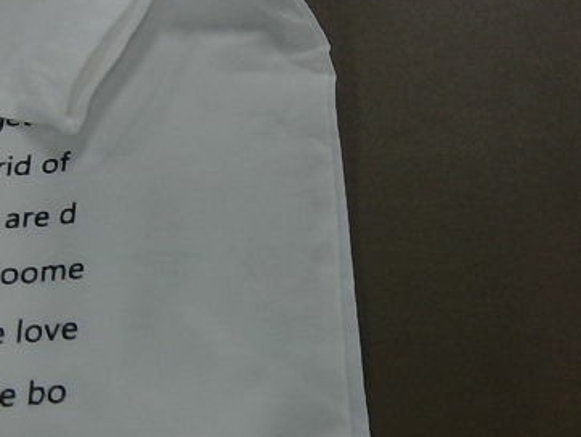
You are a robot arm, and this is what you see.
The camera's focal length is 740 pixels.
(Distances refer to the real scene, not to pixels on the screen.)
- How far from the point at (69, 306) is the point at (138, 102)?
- 3.4 inches
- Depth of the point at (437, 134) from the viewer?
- 11.4 inches
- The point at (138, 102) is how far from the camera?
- 12.0 inches
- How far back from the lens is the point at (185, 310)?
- 10.9 inches
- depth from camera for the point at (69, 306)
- 11.1 inches
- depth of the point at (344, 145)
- 11.5 inches
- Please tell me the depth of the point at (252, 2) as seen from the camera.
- 12.1 inches
